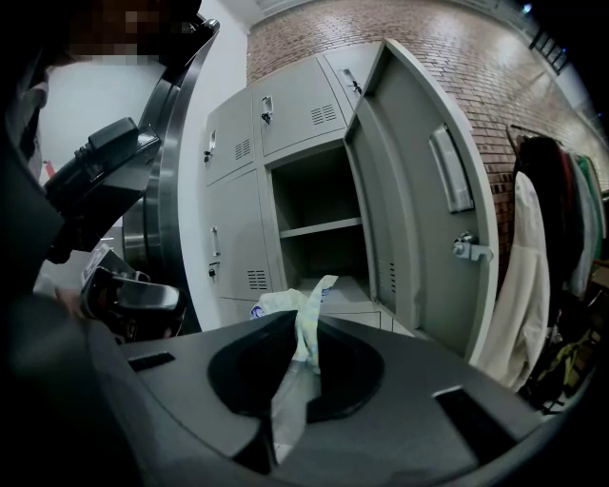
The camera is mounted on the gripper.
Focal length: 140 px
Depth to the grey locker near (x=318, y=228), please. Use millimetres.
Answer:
420 mm.
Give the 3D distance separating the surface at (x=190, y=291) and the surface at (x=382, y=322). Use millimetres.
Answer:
649 mm.
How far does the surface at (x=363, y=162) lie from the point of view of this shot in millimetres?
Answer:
294 mm.
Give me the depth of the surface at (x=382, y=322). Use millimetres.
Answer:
317 mm.
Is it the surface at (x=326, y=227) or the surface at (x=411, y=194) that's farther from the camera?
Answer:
The surface at (x=326, y=227).
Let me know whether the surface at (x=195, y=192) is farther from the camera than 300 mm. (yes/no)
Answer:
Yes.
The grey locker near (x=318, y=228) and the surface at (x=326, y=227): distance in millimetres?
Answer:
26 mm.
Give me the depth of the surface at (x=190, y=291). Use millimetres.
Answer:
450 mm.
